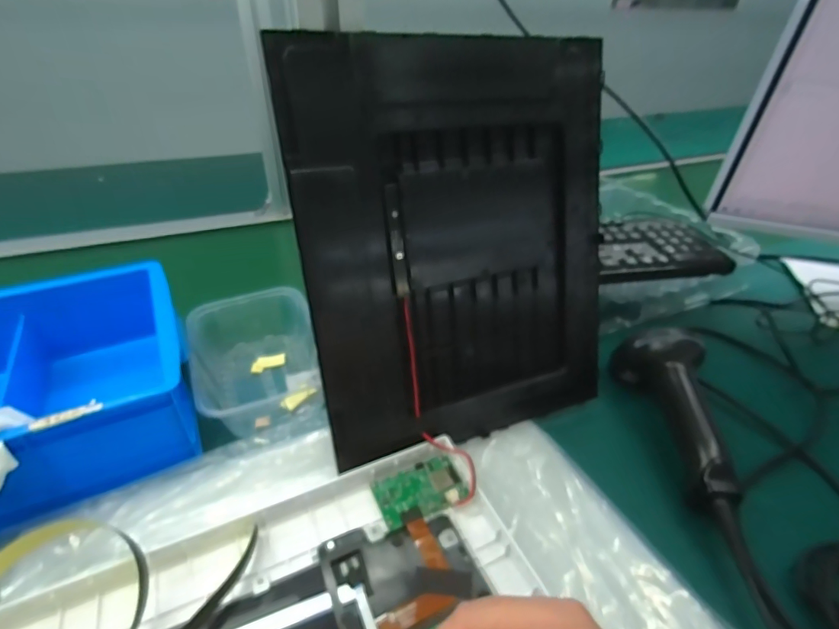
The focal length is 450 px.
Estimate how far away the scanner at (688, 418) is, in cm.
37.3
